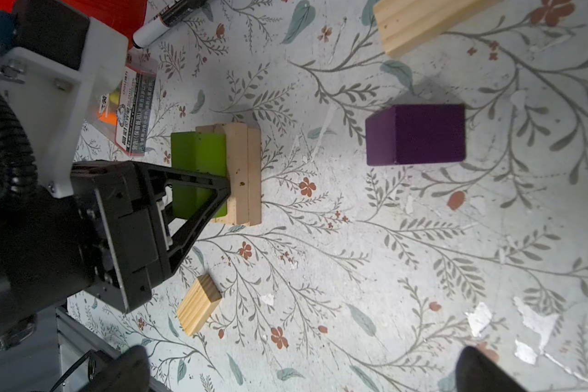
Which of the purple block at pixel column 414, row 135 and the tower at pixel column 246, row 157 is closer to the fingertips of the robot arm? Answer in JSON.
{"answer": "purple block"}
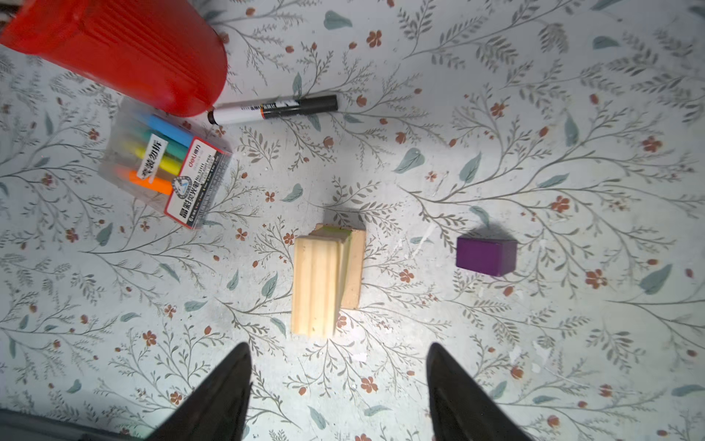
Which of the grooved pale brick at pixel column 318, row 278 and the purple block at pixel column 487, row 254 is closer to the fingertips of the robot arm? Answer in JSON.
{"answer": "grooved pale brick"}
